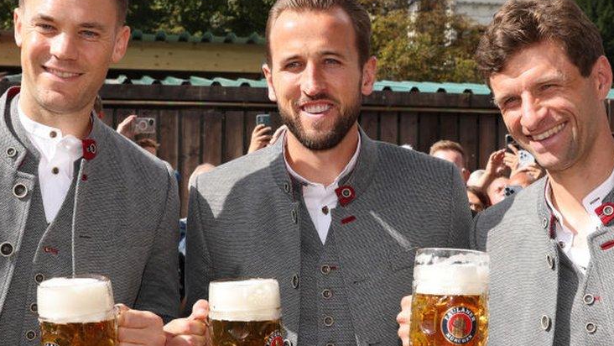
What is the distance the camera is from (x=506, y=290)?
223 centimetres

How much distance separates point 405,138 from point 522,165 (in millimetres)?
4014

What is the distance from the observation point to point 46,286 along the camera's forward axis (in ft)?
5.92

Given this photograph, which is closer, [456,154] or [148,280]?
[148,280]

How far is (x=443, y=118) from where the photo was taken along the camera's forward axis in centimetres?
1018

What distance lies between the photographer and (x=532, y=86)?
7.17ft

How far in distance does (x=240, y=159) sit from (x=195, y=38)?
1132cm

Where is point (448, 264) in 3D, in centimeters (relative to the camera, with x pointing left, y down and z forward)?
(-32, 20, 189)

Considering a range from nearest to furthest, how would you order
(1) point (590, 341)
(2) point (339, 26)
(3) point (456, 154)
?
(1) point (590, 341) < (2) point (339, 26) < (3) point (456, 154)

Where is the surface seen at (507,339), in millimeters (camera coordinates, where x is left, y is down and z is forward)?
(-519, 432, 2176)

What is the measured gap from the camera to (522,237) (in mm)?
2229

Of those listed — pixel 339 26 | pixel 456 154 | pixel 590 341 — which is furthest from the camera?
pixel 456 154

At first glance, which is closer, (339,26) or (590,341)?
(590,341)

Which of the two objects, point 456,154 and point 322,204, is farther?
point 456,154

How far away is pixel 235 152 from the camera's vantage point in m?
9.53

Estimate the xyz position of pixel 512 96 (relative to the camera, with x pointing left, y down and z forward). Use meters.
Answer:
(-0.54, -0.20, 2.24)

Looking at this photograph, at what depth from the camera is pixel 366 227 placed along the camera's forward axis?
7.84ft

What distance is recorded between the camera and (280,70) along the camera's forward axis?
2.44 metres

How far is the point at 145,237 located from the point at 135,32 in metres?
11.8

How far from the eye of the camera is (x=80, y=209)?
2181mm

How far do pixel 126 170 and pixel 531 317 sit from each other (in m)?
1.15

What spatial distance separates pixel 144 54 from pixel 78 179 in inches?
462

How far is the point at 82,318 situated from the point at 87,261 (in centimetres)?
41
